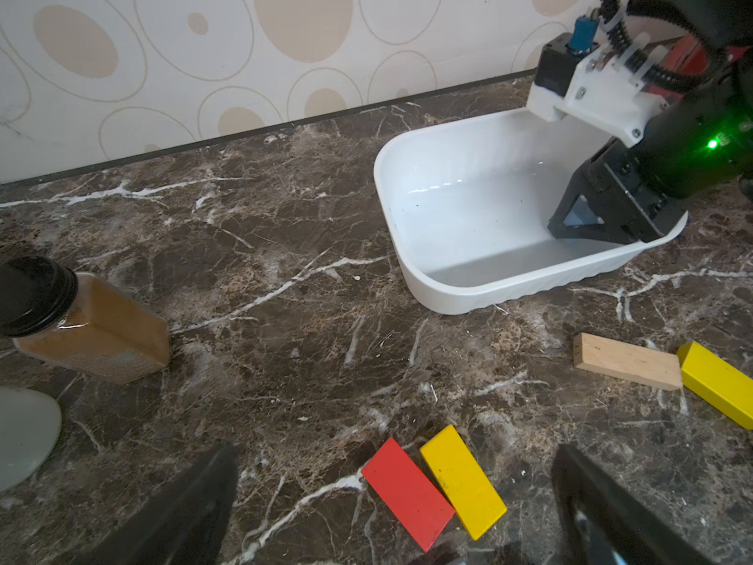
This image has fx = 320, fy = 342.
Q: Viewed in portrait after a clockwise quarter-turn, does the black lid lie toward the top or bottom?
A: Top.
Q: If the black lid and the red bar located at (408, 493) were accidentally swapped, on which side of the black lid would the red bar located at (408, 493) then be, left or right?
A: Left.
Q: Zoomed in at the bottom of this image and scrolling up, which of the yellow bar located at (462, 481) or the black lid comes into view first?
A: The yellow bar.
